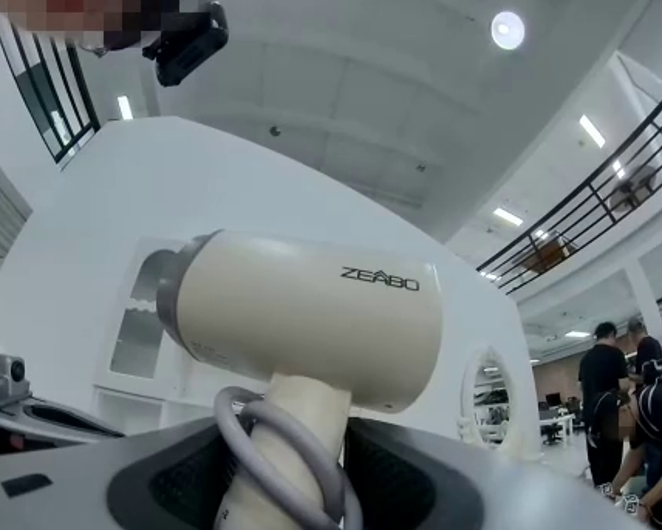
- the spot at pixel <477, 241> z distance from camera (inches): 210.1
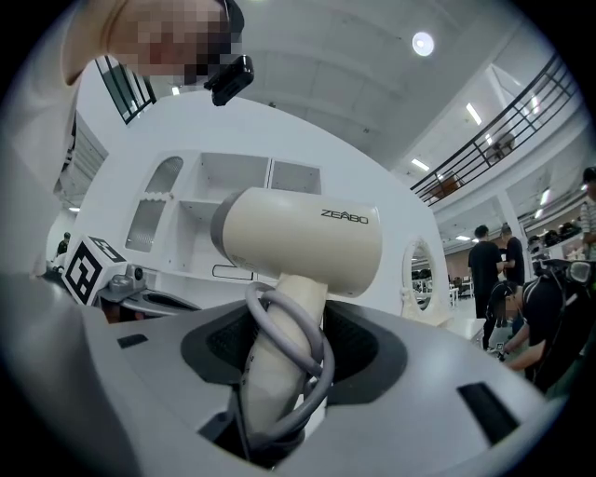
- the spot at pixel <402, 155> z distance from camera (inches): 131.9
